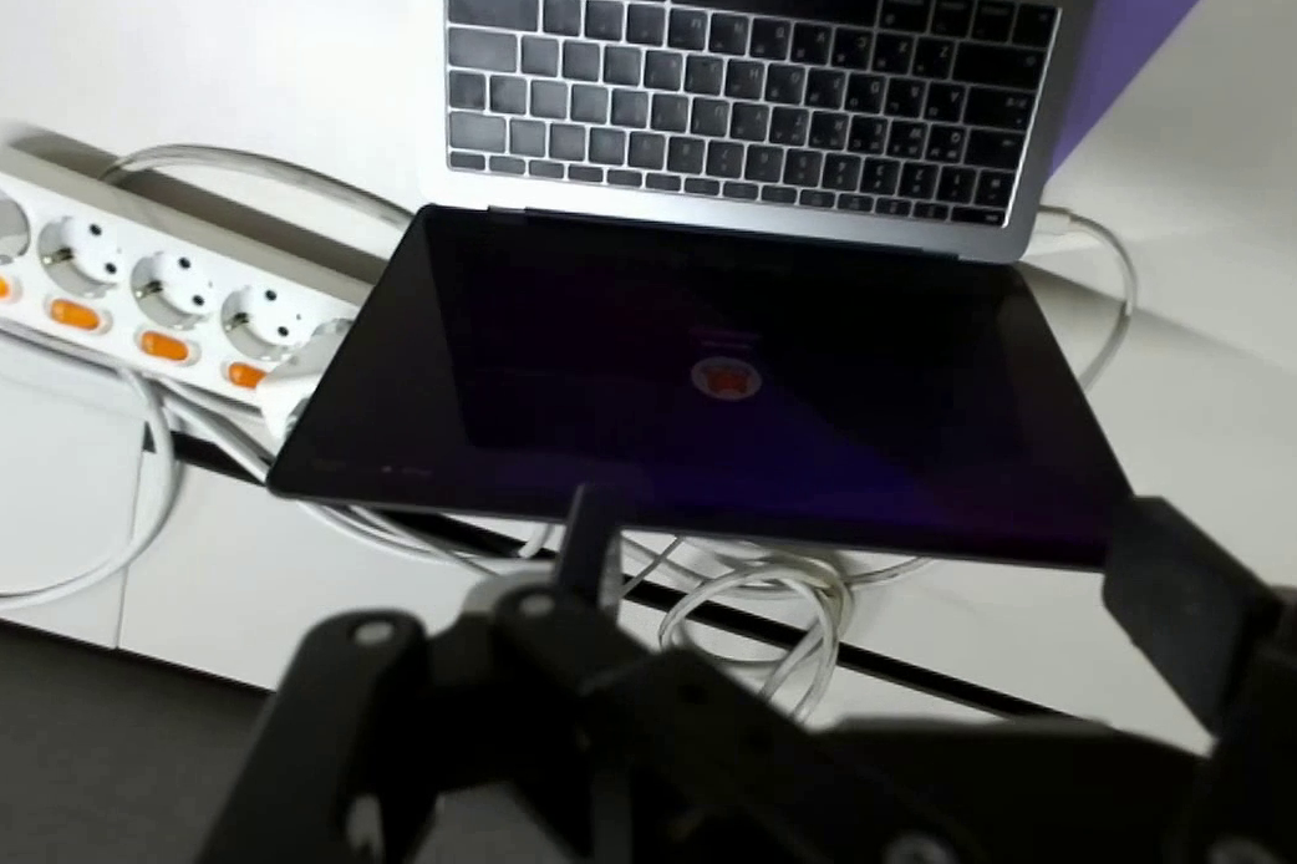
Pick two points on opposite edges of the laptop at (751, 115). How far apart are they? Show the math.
True size ≈ 29.8 cm
Opposite edges: (432, 115), (1062, 115)
Size in pixels = 1062 - 432 = 630 px
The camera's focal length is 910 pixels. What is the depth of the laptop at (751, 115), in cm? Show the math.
Depth = focal length * true size / size in pixels = 910 * 29.8 / 630 = 43.0 cm
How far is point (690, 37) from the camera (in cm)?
41.9
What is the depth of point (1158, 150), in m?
0.452
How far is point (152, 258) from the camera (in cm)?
43.7
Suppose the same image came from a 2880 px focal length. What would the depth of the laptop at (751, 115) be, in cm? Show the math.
Depth = focal length * true size / size in pixels = 2880 * 29.8 / 630 = 136.2 cm
